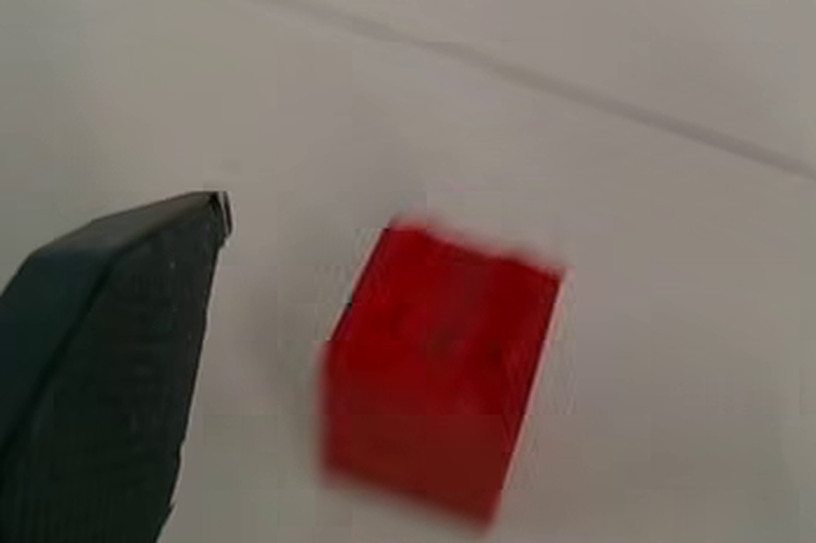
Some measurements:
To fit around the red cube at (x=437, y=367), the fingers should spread 32 mm.
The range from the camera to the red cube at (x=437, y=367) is 141 mm.
